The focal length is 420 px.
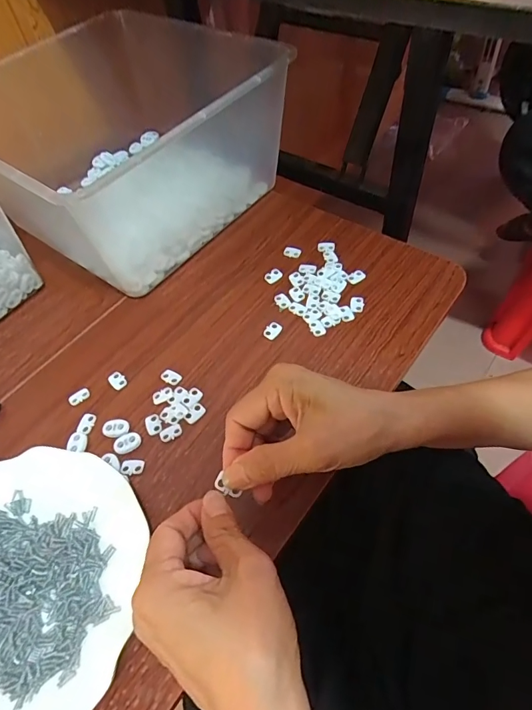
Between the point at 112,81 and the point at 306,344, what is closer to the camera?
the point at 306,344

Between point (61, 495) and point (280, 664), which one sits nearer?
point (280, 664)

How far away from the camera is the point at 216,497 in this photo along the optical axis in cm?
25.5

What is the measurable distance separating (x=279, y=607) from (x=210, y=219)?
0.414 metres

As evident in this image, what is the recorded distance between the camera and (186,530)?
247 mm

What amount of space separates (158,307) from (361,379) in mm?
223

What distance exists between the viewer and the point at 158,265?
0.459 metres

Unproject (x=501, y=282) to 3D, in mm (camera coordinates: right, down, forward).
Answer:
(607, -187, 1076)

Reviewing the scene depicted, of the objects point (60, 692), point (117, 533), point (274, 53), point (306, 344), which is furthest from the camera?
point (274, 53)

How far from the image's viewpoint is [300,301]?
42.9 centimetres

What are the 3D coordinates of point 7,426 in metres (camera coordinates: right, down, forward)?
(-0.231, 0.064, 0.378)

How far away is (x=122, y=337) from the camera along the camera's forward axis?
0.428 metres

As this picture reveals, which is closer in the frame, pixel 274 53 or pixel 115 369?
pixel 115 369

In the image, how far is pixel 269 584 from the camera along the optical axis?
209 millimetres

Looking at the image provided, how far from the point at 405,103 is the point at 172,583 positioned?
508 mm

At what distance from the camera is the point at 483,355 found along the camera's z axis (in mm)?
978

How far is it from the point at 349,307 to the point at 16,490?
329 mm

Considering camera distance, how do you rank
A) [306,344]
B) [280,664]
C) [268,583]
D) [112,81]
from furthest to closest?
1. [112,81]
2. [306,344]
3. [268,583]
4. [280,664]

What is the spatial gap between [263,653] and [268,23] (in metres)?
0.718

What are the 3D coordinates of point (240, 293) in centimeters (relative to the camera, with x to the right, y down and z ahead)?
(-2.7, -6.5, 44.8)

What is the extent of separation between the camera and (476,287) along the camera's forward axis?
110.4 centimetres

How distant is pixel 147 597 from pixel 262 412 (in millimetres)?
118

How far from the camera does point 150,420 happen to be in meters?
0.367
